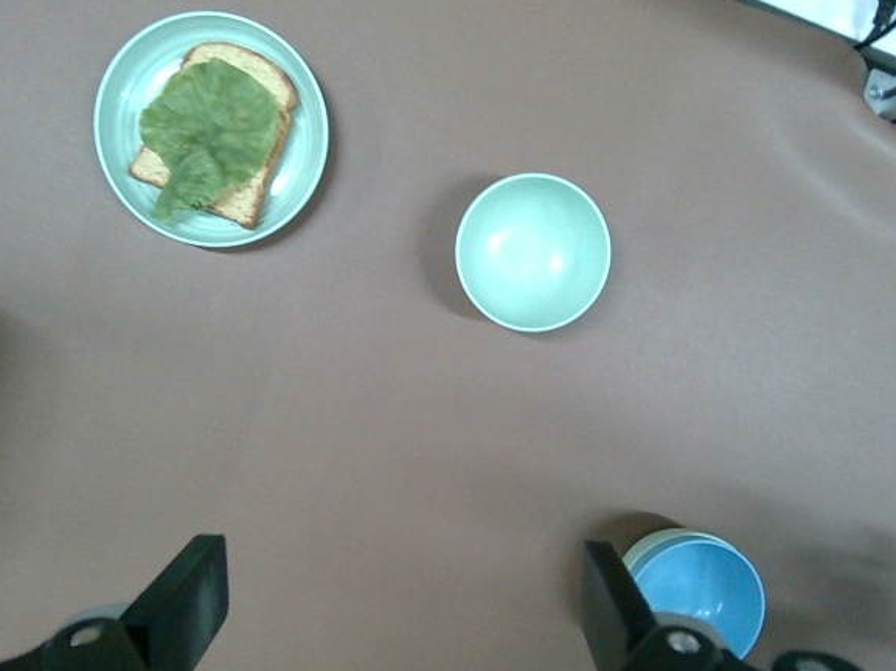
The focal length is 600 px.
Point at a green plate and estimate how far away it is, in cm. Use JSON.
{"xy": [149, 58], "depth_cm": 52.3}
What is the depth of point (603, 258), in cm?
52.7
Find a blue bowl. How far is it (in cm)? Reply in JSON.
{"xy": [691, 575], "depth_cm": 58.5}
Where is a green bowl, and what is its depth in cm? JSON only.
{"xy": [533, 244], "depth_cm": 56.5}
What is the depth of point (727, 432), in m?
0.60
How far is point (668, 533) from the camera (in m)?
0.56
